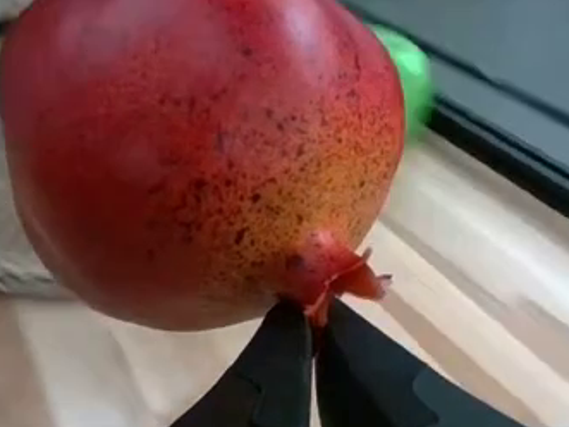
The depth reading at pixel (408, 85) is 0.387 m.
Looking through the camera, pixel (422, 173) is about 0.399 m away.
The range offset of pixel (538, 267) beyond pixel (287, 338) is 0.247 m.
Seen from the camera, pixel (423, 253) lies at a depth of 0.343 m.
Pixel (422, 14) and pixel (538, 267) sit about 2.406 m from each other.
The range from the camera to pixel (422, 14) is 2.508 m.
